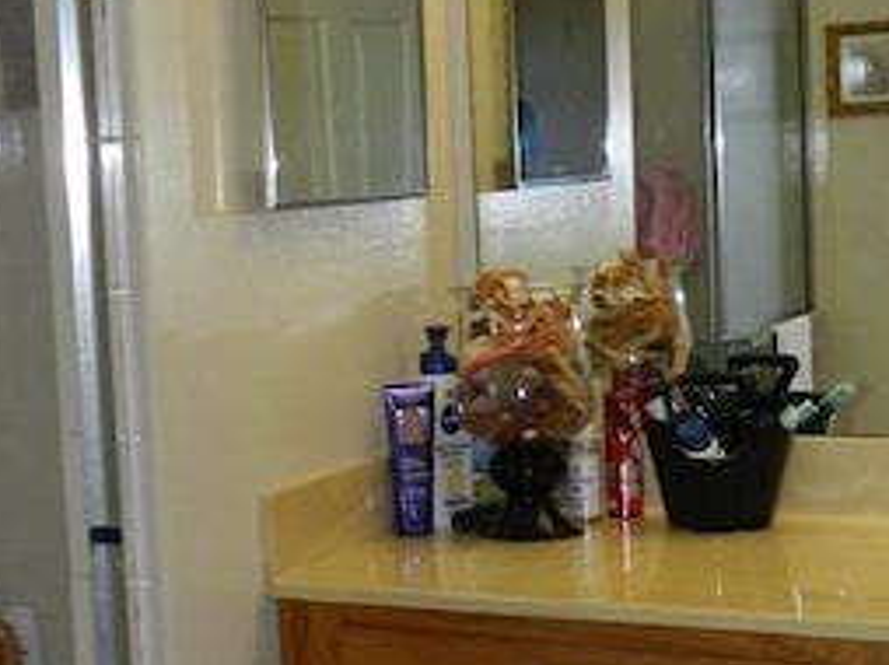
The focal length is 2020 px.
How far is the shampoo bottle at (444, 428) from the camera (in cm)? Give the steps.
Edges: (435, 323), (452, 529)
Physical size ≈ 25.9 cm
Size in pixels = sqrt((452 - 435)^2 + (529 - 323)^2) = 207 px
Depth = focal length * physical size / size in pixels = 2020 * 25.9 / 207 = 252.7 cm
